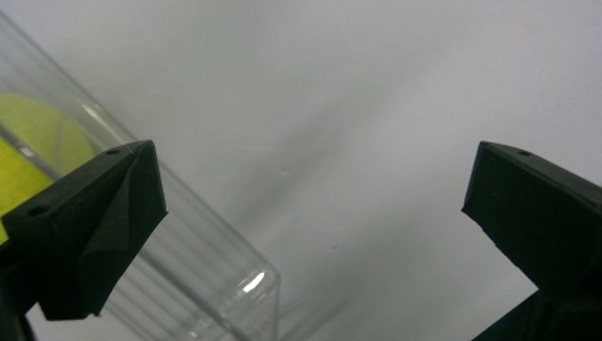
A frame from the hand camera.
The surface at x=402, y=105 is it farther from camera than the surface at x=149, y=145?
(A) No (B) Yes
B
quick q: the surface at x=513, y=68 farther from cam than the surface at x=29, y=301?
(A) Yes (B) No
A
Work out how far the surface at x=418, y=252 is from the camera's viewpoint.
(A) 2.3 inches (B) 4.1 inches (C) 7.6 inches (D) 13.8 inches
C
How far back from the lens is the surface at x=496, y=259?
(A) 2.1 inches (B) 7.6 inches (C) 1.1 inches (D) 4.0 inches
B
What's the range from the camera to the surface at x=331, y=222?
(A) 7.4 inches (B) 13.2 inches
A
